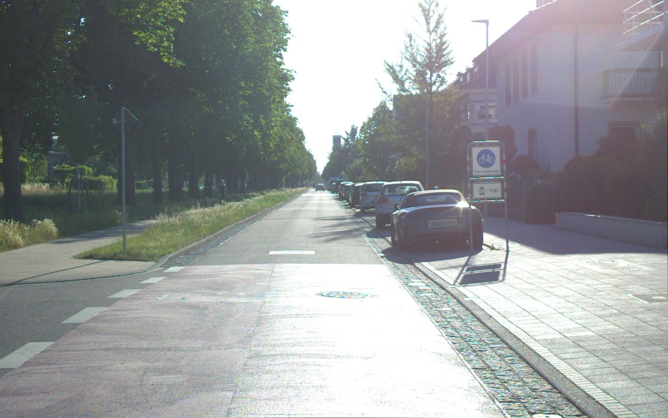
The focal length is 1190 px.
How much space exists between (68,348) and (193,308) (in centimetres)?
316

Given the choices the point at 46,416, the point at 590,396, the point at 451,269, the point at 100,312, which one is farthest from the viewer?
the point at 451,269

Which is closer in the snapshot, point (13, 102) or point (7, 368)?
point (7, 368)

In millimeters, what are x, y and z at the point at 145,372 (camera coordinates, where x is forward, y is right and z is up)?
(9703, -1512, -1353)

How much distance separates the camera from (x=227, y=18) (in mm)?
55542

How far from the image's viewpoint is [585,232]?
2937 centimetres

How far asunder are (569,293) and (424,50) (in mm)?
58345

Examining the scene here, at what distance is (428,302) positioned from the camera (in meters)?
15.3

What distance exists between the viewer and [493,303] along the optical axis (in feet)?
48.6

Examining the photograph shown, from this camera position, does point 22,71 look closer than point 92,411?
No

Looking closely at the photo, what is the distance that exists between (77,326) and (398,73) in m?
64.0

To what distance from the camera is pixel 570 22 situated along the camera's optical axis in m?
47.0

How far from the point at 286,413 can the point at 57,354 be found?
3.68m

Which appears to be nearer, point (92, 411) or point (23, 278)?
point (92, 411)

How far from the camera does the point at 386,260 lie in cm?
2406

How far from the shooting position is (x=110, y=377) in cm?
965

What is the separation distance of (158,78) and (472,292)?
119 feet

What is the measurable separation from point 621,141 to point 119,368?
37.2m

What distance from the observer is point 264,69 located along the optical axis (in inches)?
2047

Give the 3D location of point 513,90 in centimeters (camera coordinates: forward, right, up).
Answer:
(6042, 922, 575)

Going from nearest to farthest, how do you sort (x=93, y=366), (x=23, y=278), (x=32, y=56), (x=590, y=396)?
1. (x=590, y=396)
2. (x=93, y=366)
3. (x=23, y=278)
4. (x=32, y=56)

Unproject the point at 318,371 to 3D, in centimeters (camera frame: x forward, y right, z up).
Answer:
(971, -11, -135)

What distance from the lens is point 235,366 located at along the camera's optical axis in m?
9.92
